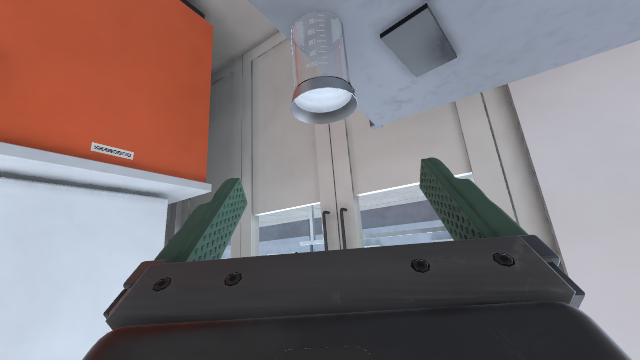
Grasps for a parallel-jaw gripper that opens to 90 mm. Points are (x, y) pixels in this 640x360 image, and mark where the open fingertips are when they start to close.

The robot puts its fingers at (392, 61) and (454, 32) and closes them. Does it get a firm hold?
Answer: Yes

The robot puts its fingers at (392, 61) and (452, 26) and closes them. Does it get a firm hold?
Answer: Yes

